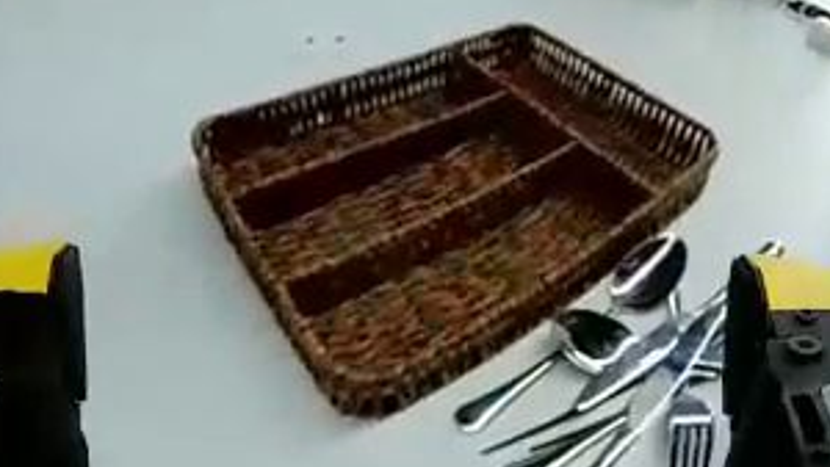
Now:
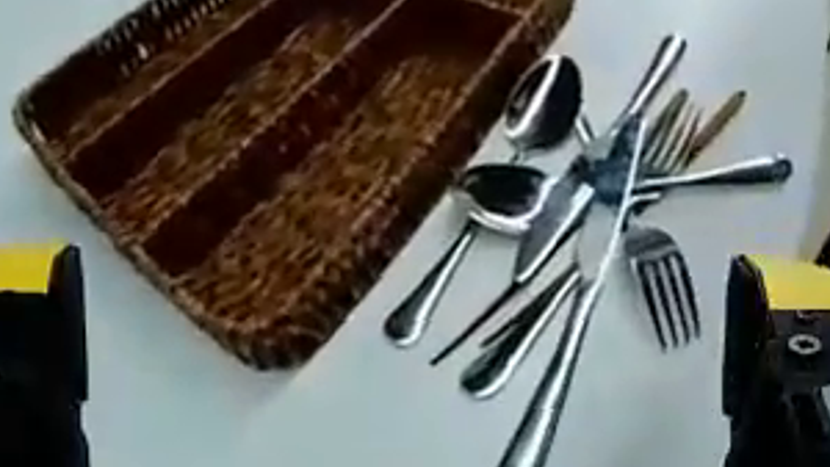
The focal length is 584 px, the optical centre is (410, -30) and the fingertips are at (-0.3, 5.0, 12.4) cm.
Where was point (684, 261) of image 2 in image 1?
[713, 434]
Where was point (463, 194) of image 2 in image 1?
[560, 328]
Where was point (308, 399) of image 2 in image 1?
[375, 449]
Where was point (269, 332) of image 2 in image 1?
[370, 387]
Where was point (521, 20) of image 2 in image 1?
[655, 198]
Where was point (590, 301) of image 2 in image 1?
[626, 443]
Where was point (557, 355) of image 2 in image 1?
out of view
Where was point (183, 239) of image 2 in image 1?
[318, 290]
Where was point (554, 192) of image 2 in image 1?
[632, 348]
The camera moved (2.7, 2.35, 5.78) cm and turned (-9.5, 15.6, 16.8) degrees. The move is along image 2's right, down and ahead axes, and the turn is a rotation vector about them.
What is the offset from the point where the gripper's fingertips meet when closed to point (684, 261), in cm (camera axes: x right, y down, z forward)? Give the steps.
Match in image 1: (713, 434)
Lens distortion: too large to triangulate
Depth by eye: about 23.6 cm
Right of the camera: about 13.3 cm
Down from the camera: about 14.1 cm
From the fingertips = (right, down, depth) - fingertips = (13.3, 14.1, 23.6) - (-0.3, 5.0, 12.4) = (13.6, 9.1, 11.2) cm
Is that point where the fingertips would close? no
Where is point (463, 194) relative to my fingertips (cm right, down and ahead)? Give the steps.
Match in image 1: (560, 328)
Lens distortion: too large to triangulate
Depth by eye: about 28.1 cm
Right of the camera: about 2.7 cm
Down from the camera: about 11.4 cm
From the fingertips = (right, down, depth) - fingertips = (2.7, 11.4, 28.1) - (-0.3, 5.0, 12.4) = (3.0, 6.4, 15.7) cm
Is that point where the fingertips would close? no
